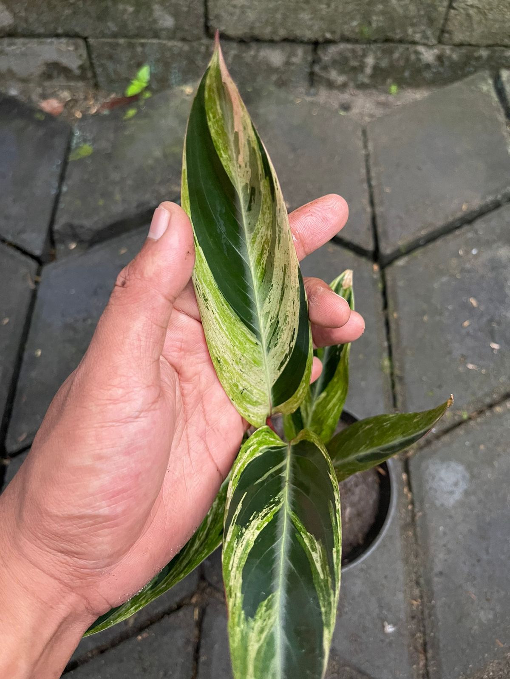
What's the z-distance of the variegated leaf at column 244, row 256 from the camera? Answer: It's 26.2 centimetres away.
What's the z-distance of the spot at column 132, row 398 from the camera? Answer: It's 25.9 centimetres away.
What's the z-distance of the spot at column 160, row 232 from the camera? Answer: It's 24.6 centimetres away.
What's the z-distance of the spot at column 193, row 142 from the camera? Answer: It's 24.3 centimetres away.
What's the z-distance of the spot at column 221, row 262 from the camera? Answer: It's 26.2 centimetres away.
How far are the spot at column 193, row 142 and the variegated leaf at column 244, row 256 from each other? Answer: ~4.7 centimetres
